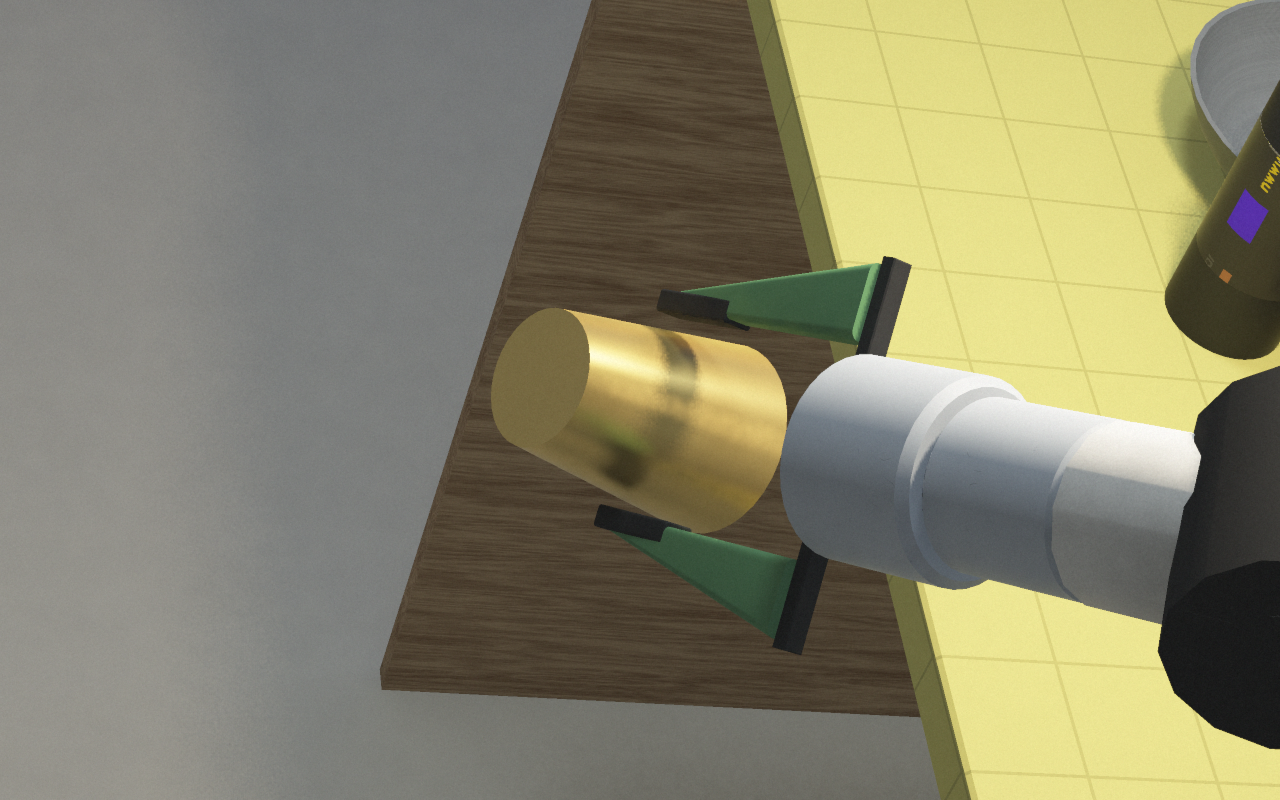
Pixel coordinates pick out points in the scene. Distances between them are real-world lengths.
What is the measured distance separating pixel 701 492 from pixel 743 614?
82 millimetres

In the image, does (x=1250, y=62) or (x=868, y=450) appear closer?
(x=868, y=450)

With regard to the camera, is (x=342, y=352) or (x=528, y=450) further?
(x=342, y=352)

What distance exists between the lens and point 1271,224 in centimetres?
131.5

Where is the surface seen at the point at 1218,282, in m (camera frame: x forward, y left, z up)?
(1.348, -0.271, 0.055)

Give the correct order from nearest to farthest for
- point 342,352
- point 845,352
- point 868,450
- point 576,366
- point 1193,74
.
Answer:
point 868,450, point 576,366, point 845,352, point 1193,74, point 342,352

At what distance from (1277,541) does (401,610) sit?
4.859 feet

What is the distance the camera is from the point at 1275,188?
1.305 m

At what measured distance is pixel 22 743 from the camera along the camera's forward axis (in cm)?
212.7

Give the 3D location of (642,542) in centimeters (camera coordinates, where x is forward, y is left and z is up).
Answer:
(99.7, -0.1, -4.9)

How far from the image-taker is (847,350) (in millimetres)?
1324

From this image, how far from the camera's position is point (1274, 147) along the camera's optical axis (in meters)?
1.298

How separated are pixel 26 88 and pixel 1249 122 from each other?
142.0cm

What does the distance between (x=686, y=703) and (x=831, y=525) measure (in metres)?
1.418

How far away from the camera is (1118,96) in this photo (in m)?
1.493

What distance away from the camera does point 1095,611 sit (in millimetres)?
1233

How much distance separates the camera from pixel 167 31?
8.901 feet
